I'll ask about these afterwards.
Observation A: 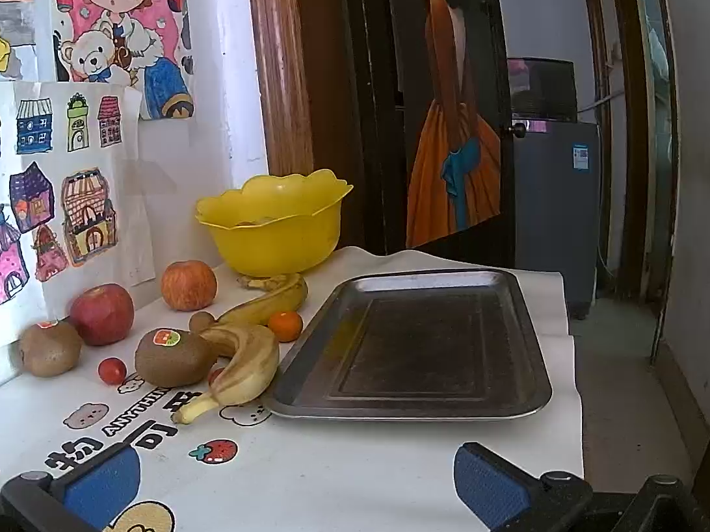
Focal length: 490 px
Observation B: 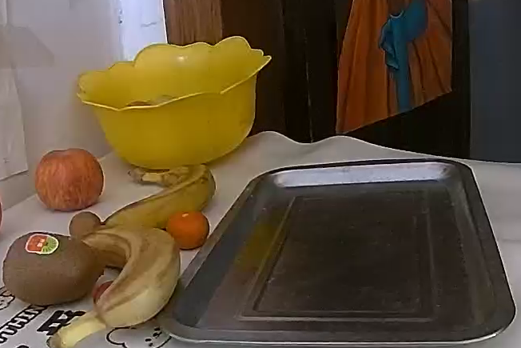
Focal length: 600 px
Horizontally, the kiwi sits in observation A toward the left.
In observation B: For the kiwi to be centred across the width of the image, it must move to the right.
